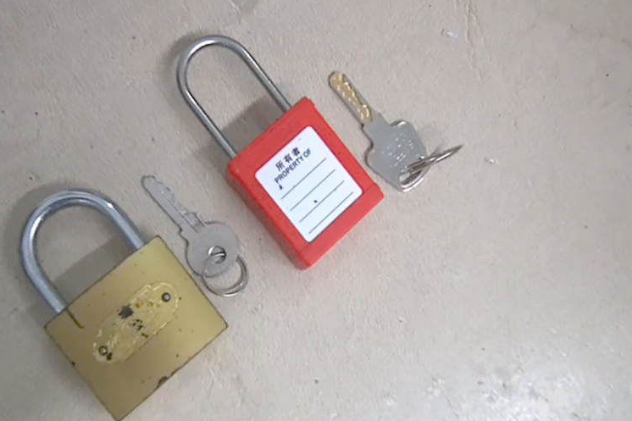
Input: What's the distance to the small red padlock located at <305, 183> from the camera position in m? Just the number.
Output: 0.20
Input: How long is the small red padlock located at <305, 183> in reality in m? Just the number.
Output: 0.09
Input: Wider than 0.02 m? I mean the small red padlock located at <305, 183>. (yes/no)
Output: Yes.
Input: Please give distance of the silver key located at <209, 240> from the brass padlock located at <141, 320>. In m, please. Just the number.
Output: 0.04
